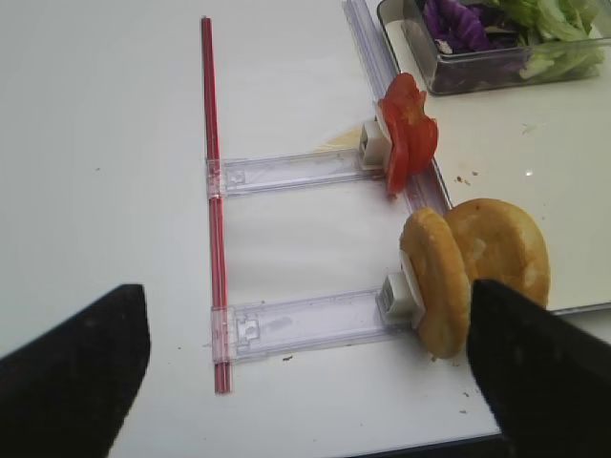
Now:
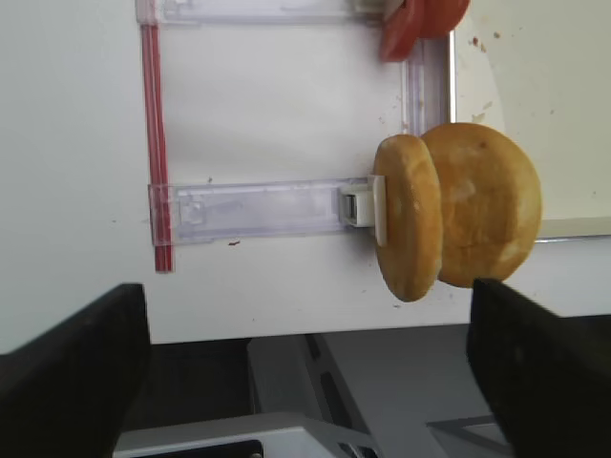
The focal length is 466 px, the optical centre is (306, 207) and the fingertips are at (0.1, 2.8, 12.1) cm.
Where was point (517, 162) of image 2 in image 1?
[507, 207]
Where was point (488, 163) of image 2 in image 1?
[485, 217]
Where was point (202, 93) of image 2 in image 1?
[255, 237]
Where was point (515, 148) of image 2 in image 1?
[502, 202]
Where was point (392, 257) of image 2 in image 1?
[431, 316]
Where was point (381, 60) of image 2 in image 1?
[389, 200]
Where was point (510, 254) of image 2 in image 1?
[531, 278]
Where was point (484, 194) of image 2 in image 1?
[492, 242]
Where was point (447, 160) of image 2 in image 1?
[457, 233]
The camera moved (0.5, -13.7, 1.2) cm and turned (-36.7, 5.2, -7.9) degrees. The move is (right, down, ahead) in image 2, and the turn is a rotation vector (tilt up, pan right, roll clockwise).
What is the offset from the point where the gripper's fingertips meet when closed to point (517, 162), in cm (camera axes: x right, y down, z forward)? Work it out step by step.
Match in image 1: (507, 207)
Lens distortion: small
Without the rotation = (507, 207) rotated by (36.7, -5.2, 7.9) degrees = (516, -98)
Parallax in y = -98 − 162 = -260 px
Pixels from centre = -98 − 207 = -305 px
Depth = (focal length × move down − pixels from centre × move ahead) / parallax = (466 × (-13.7) − (-305) × 1.2) / (-260) = (-6384.2 − (-366)) / (-260) = -6018.2 / (-260) = 23.1 cm
Right of the camera = (x − centre x) × depth / focal length = (517 − 306) × 23.1 / 466 = 10.5 cm
Down from the camera = (y − centre y) × depth / focal length = (162 − 207) × 23.1 / 466 = -2.2 cm
From the fingertips = (right, down, depth) − fingertips = (10.5, -2.2, 23.1) − (0.1, 2.8, 12.1) = (10.4, -5.0, 11.0) cm
Would closing now pinch that exact spot? no
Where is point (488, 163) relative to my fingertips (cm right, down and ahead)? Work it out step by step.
Match in image 1: (485, 217)
Lens distortion: small
Without the rotation = (485, 217) rotated by (36.7, -5.2, 7.9) degrees = (487, -89)
Parallax in y = -89 − 163 = -252 px
Pixels from centre = -89 − 207 = -296 px
Depth = (focal length × move down − pixels from centre × move ahead) / parallax = (466 × (-13.7) − (-296) × 1.2) / (-252) = (-6384.2 − (-355.2)) / (-252) = -6029 / (-252) = 23.9 cm
Right of the camera = (x − centre x) × depth / focal length = (488 − 306) × 23.9 / 466 = 9.3 cm
Down from the camera = (y − centre y) × depth / focal length = (163 − 207) × 23.9 / 466 = -2.3 cm
From the fingertips = (right, down, depth) − fingertips = (9.3, -2.3, 23.9) − (0.1, 2.8, 12.1) = (9.2, -5.1, 11.8) cm
Would closing now pinch that exact spot? no
